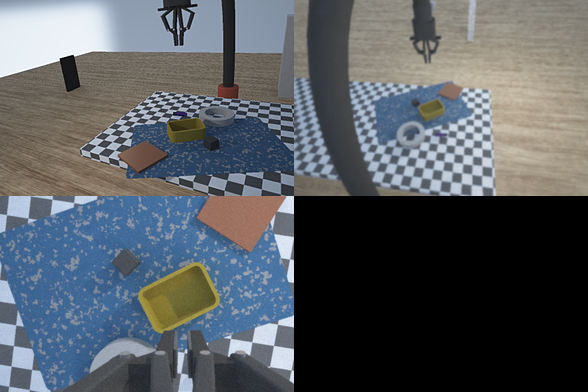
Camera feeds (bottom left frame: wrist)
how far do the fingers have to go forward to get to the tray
about 27.1 centimeters
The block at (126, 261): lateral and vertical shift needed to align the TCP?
left: 8.2 centimeters, then up: 3.3 centimeters
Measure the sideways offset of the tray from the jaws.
left: 0.5 centimeters
